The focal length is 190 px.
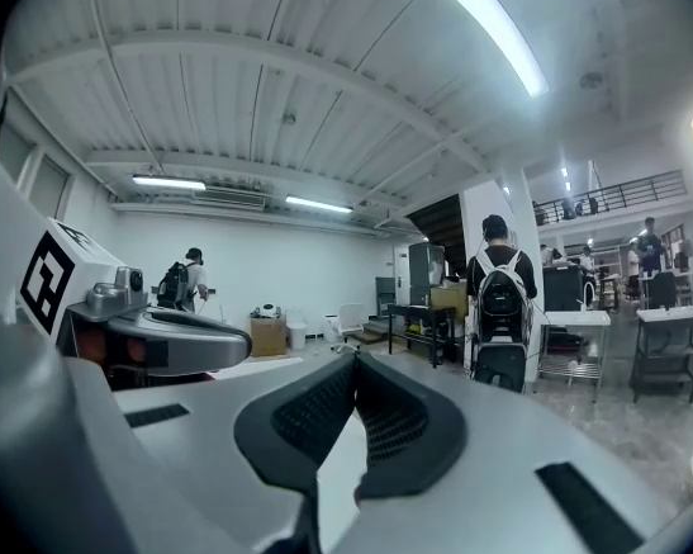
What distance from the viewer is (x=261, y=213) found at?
3.564 meters

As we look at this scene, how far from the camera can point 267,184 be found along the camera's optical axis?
10.039 ft

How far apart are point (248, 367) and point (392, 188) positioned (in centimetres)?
338.0

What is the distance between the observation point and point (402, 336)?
3134mm

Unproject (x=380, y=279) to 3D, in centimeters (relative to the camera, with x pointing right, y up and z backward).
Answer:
(93.6, -7.5, -516.3)

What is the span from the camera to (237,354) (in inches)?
6.18

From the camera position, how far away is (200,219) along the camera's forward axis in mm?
3387

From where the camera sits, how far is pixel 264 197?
3.229 metres

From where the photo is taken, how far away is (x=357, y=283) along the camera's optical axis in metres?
4.928

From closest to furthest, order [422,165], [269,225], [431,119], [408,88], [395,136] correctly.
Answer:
[408,88], [431,119], [395,136], [422,165], [269,225]

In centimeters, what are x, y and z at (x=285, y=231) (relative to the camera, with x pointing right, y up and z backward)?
(-139.8, 102.5, -419.1)

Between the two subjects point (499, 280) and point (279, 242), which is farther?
point (279, 242)

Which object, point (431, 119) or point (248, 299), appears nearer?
point (431, 119)

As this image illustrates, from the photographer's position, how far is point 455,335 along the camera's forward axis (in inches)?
109.17

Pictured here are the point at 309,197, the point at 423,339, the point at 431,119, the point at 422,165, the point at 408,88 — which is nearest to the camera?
the point at 408,88

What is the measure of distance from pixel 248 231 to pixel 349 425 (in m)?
4.070

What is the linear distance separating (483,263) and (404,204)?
286.5cm

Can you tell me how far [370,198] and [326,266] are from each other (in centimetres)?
200.4

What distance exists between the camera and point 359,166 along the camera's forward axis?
8.410 feet

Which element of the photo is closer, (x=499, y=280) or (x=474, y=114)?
(x=499, y=280)

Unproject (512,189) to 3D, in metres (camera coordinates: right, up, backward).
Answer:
(2.146, 1.103, -1.795)

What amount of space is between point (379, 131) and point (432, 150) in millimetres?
664

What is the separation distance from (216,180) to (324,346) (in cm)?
370.7
